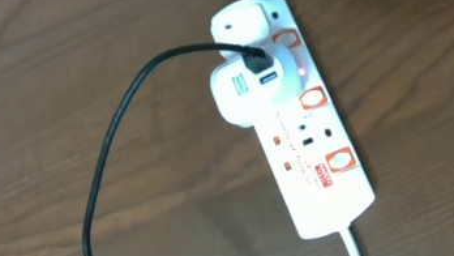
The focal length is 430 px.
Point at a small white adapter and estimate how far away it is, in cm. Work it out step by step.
Location: (273, 97)
Endpoints: (285, 202), (362, 166)
Size in pixels = sqrt((362 - 285)^2 + (202 - 166)^2) = 85 px
Real size: about 6.7 cm
Depth = focal length * real size / size in pixels = 430 * 6.7 / 85 = 33.9 cm
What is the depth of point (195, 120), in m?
0.393
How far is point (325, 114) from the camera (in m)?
0.344
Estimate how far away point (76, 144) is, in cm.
42.3
